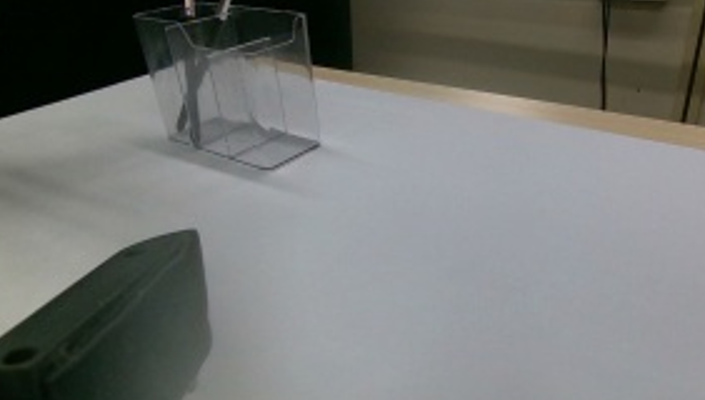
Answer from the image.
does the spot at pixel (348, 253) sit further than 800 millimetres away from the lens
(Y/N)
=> N
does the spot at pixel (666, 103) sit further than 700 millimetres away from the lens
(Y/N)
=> Y
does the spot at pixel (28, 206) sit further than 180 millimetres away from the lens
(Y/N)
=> Y
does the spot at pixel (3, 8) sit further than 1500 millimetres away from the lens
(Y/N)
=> N
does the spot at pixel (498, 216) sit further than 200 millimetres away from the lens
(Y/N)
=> Y
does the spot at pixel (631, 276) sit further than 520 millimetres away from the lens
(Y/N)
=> N
